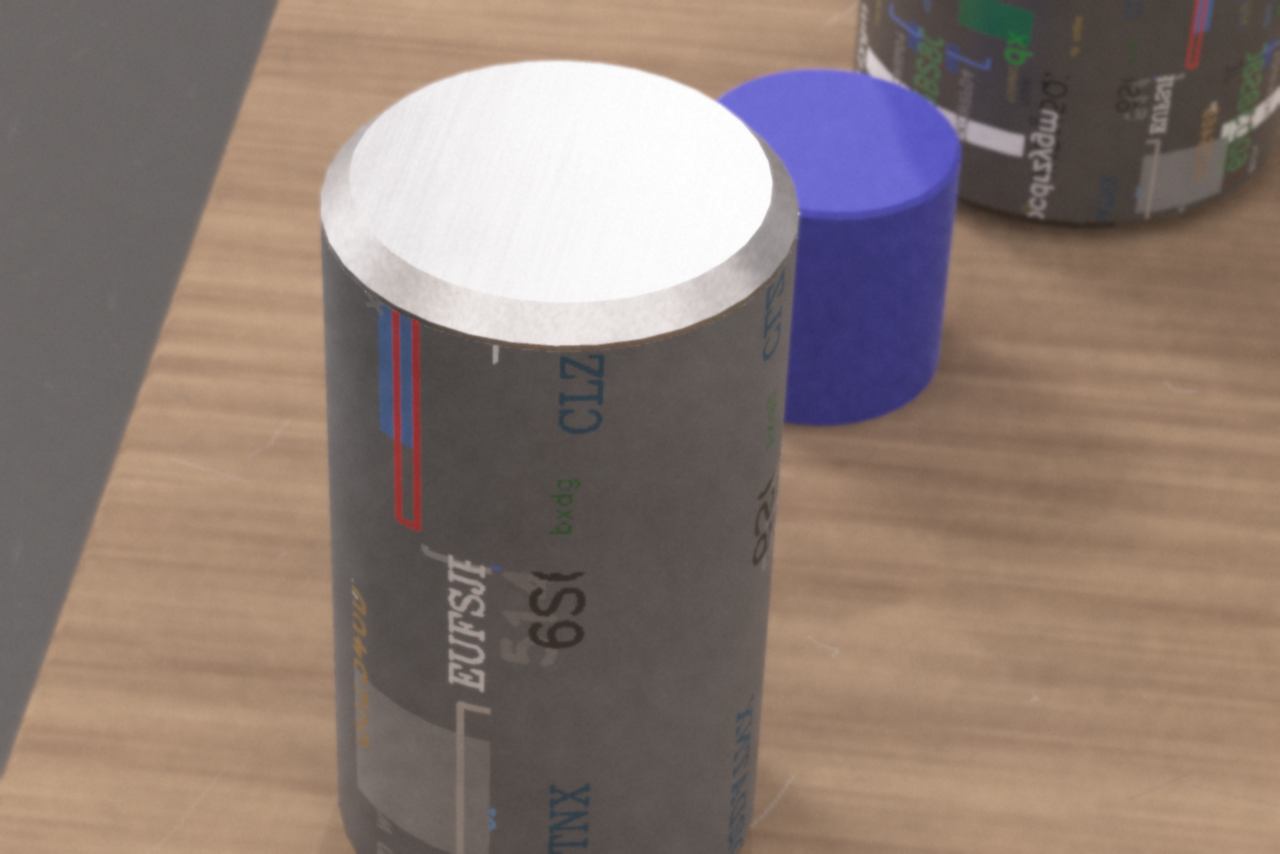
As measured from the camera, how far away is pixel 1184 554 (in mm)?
598

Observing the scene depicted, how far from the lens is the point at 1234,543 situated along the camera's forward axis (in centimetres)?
60.1

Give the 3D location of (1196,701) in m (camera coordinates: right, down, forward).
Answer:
(0.093, 0.046, 0.569)

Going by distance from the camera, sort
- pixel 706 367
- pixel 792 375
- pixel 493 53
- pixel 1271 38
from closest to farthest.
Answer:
pixel 706 367
pixel 792 375
pixel 1271 38
pixel 493 53

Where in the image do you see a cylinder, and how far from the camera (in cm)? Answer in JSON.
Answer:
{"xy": [860, 236], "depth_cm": 59.6}

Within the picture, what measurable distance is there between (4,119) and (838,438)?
1365 millimetres

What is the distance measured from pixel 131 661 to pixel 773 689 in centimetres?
10.7

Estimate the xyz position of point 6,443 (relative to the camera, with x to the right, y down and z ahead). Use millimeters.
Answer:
(-314, 8, 1693)

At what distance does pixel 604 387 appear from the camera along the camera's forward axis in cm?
45.0

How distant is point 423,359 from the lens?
0.453 metres

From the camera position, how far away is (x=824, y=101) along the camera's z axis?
2.035 feet

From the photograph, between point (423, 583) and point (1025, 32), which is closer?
point (423, 583)

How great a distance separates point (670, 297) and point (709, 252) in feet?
0.034

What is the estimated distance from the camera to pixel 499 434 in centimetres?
45.5

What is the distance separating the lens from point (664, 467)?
0.463 m

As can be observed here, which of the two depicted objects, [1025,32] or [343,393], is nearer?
[343,393]

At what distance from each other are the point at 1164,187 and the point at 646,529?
22.9 centimetres

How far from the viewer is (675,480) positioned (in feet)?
1.526
